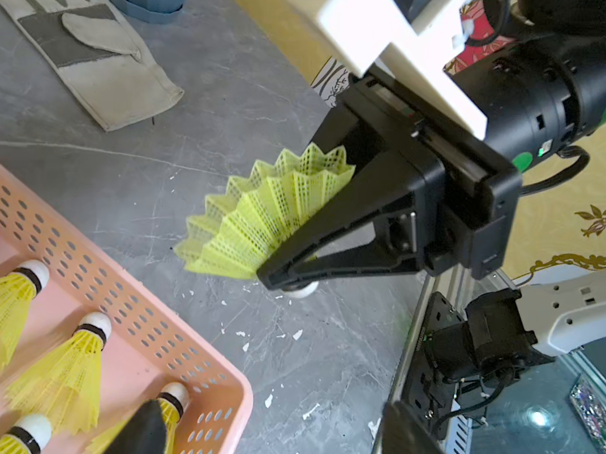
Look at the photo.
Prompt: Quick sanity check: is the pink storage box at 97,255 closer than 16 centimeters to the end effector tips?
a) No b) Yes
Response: a

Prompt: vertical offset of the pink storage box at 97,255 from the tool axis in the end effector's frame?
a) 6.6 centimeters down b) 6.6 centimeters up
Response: a

